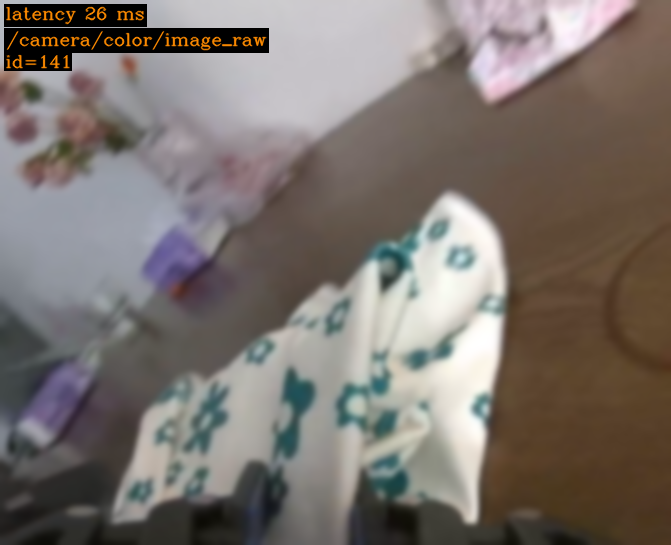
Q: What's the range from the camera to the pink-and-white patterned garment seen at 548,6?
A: 41.3 centimeters.
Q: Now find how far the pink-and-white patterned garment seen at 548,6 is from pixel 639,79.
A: 15.6 centimeters.
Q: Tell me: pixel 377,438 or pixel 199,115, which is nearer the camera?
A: Pixel 377,438.
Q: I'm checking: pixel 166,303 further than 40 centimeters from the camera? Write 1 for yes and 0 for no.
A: 1
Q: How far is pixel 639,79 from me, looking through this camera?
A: 29.9 centimeters.
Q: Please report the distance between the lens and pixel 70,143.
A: 99.3 centimeters.
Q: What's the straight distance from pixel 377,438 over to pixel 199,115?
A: 98.9 centimeters.
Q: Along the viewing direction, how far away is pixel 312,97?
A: 90.9 centimeters.
